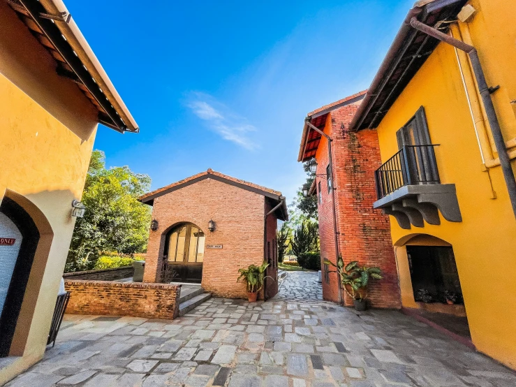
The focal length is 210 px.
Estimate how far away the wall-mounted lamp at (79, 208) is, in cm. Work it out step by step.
Opposite edges: (77, 200), (77, 217)
True size ≈ 31.6 cm
Size in pixels = 217 - 200 = 17 px
Distance from the camera = focal length · true size / size in pixels = 210 · 31.6 / 17 = 390.4 cm
